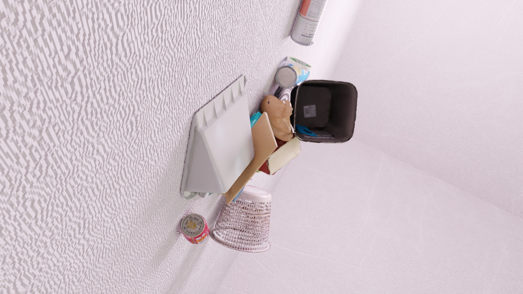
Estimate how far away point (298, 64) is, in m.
1.190
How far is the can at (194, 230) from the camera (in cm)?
97.0
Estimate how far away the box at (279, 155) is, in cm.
126.6
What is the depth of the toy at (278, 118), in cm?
113.7
